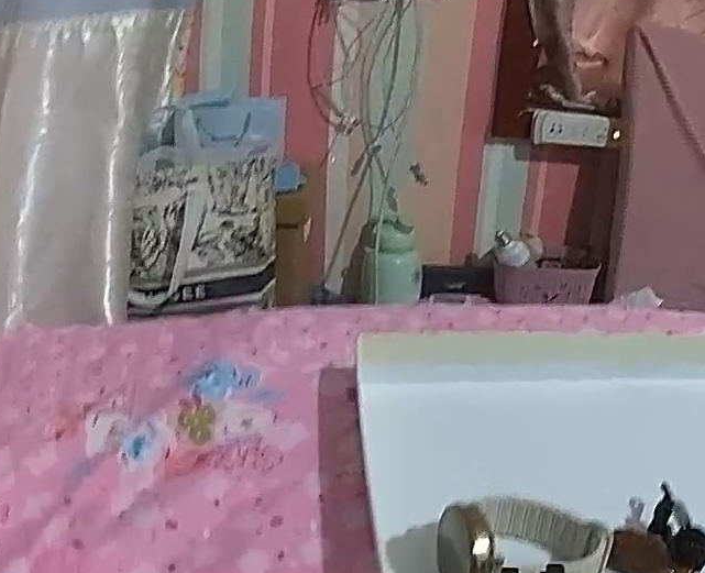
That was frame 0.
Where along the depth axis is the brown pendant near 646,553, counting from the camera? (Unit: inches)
About 10.5 inches.
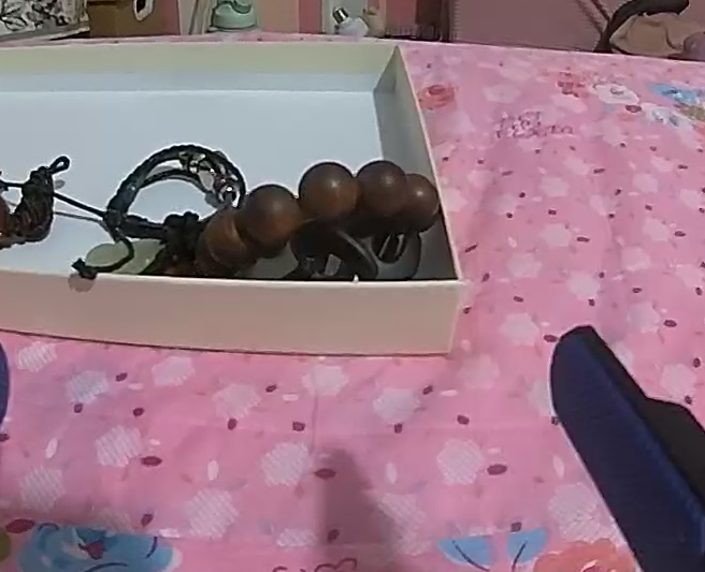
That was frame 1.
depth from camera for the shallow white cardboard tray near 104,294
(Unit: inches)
About 8.6 inches.
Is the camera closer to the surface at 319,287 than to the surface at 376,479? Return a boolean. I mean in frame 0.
False
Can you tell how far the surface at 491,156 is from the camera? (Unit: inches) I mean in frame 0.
About 49.7 inches.
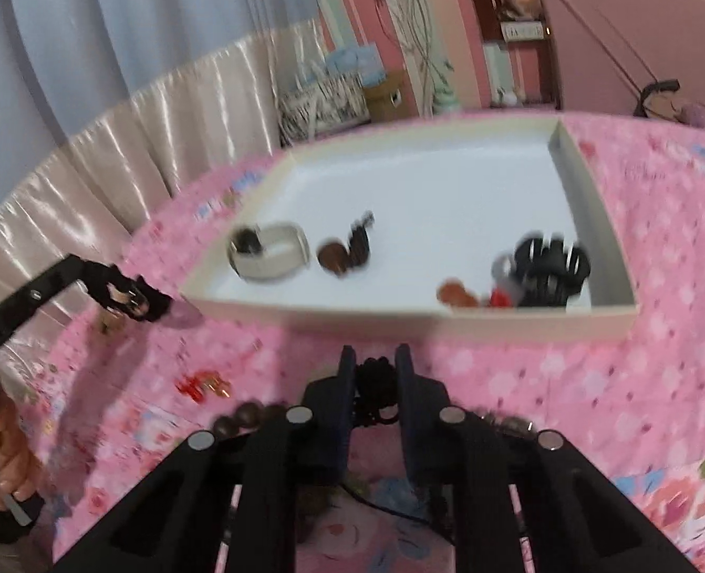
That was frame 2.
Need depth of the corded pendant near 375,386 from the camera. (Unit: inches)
About 4.7 inches.
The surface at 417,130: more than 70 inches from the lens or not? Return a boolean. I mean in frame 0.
False
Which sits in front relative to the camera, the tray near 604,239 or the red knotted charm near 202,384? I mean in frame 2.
The tray.
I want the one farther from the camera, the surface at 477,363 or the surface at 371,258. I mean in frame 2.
The surface at 371,258.
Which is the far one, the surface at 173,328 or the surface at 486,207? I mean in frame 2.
The surface at 173,328.
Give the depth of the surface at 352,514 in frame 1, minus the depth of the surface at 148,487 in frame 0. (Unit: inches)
-5.3 inches.
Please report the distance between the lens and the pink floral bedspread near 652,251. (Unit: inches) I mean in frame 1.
About 11.0 inches.
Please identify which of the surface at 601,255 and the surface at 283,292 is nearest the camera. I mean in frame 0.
The surface at 283,292.
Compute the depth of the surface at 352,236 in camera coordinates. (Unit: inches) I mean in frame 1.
About 8.8 inches.
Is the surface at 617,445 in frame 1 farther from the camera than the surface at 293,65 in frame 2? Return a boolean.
False
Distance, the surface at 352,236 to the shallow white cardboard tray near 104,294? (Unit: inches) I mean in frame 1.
About 3.5 inches.
